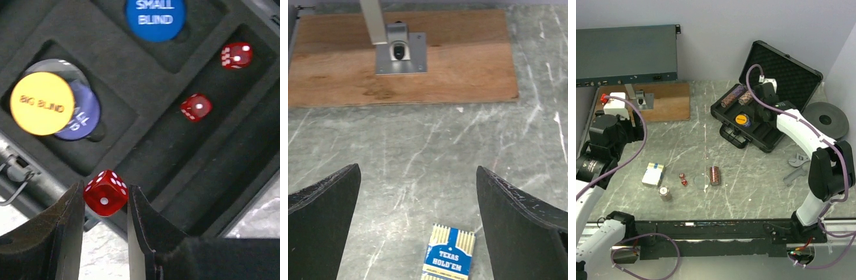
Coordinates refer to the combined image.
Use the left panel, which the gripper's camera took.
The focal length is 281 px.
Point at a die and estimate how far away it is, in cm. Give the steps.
Pixel: (106, 195)
Edge pixels: (91, 209), (121, 179)
Span in pixels = sqrt((121 - 91)^2 + (209 - 179)^2) = 42 px
Real span ≈ 2.2 cm
Depth = focal length * real span / span in pixels = 281 * 2.2 / 42 = 14.7 cm
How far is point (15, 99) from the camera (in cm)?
21.5
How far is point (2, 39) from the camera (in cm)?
23.1
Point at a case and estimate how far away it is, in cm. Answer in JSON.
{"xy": [96, 45], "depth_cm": 21.3}
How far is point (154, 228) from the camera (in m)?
0.085
